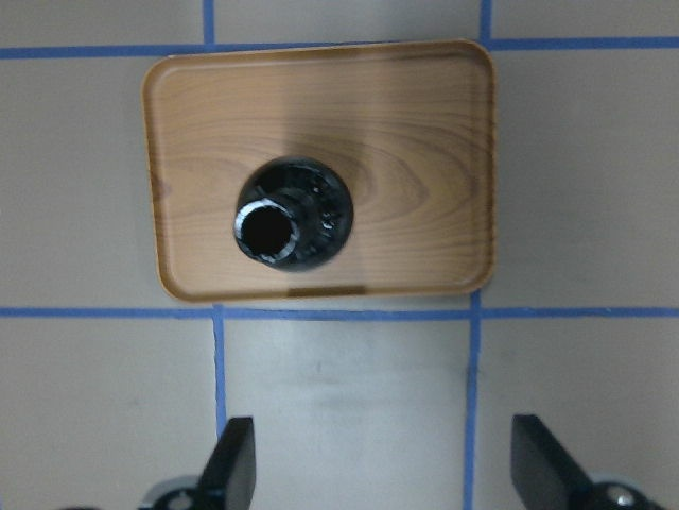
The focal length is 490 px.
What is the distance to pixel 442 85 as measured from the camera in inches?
17.04

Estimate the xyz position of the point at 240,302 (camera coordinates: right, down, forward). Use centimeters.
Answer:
(-9.9, 4.6, 46.6)

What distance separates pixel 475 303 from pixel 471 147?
0.144 m

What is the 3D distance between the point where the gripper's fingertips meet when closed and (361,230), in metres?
0.303

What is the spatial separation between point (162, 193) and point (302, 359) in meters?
0.203

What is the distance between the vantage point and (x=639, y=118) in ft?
1.432

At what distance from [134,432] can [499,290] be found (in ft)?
1.259

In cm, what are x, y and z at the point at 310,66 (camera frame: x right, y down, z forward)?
(-3.0, -16.6, 43.3)

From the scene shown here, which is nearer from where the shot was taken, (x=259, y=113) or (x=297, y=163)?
(x=297, y=163)

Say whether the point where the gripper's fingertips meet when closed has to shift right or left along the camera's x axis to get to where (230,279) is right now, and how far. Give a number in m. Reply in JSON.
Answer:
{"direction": "left", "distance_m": 0.119}

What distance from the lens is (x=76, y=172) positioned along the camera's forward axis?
0.453 meters

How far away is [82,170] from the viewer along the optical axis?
45.3cm

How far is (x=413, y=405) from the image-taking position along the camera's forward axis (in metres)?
0.477

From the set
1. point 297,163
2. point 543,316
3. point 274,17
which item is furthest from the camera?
point 543,316

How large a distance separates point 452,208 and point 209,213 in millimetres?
223

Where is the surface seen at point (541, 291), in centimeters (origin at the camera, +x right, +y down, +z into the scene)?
(18.5, 3.5, 45.9)

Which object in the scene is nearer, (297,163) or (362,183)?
(297,163)

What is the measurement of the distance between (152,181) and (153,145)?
0.032 metres

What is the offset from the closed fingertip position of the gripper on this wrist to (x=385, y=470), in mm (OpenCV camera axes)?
(29, 156, 327)

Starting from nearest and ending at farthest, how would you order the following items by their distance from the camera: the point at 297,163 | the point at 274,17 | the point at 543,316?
the point at 297,163 < the point at 274,17 < the point at 543,316

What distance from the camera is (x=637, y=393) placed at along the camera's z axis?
0.471 metres

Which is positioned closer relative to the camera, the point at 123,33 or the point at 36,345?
the point at 123,33

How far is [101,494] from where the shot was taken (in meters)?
0.499

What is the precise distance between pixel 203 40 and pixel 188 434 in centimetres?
37.2

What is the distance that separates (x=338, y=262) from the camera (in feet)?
1.500

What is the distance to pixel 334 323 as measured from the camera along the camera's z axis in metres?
0.468

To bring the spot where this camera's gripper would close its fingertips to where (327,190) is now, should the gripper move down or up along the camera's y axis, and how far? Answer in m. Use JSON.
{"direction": "up", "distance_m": 0.106}
